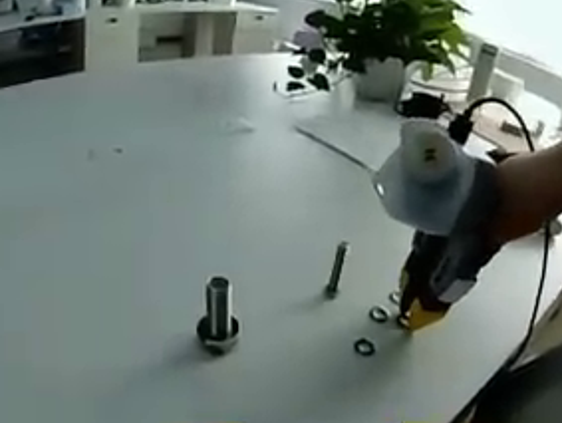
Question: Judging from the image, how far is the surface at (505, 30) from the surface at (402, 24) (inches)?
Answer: 77.2 inches.

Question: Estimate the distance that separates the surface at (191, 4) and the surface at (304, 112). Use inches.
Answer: 118.2 inches.

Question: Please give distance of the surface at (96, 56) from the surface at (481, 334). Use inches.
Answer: 125.4 inches.

